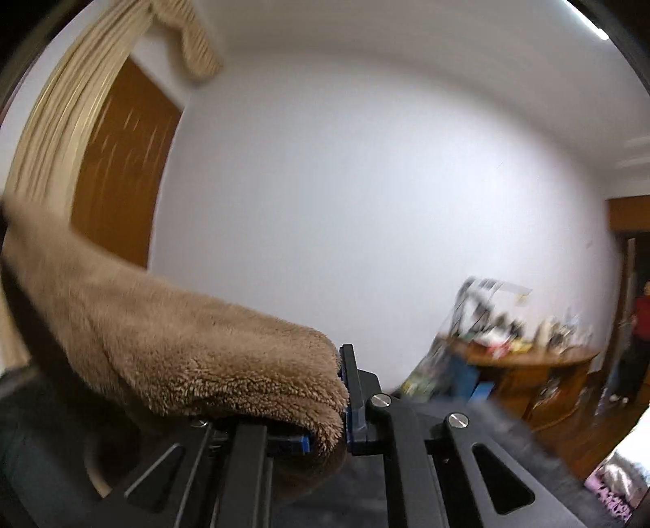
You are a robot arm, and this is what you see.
<question>Need depth of the surface at [418, 325] from the camera.</question>
<answer>1.64 metres.</answer>
<question>Give the 3D distance separating the surface at [221, 107] and the surface at [320, 177].</question>
<answer>1.01 metres.</answer>
<question>Q: distance between the surface at [418, 325] and the surface at [404, 147]?</question>
<answer>1.26 metres.</answer>
<question>Quick check: how far is the surface at [316, 154] from the surface at [296, 120]?</question>
<answer>0.32 metres.</answer>
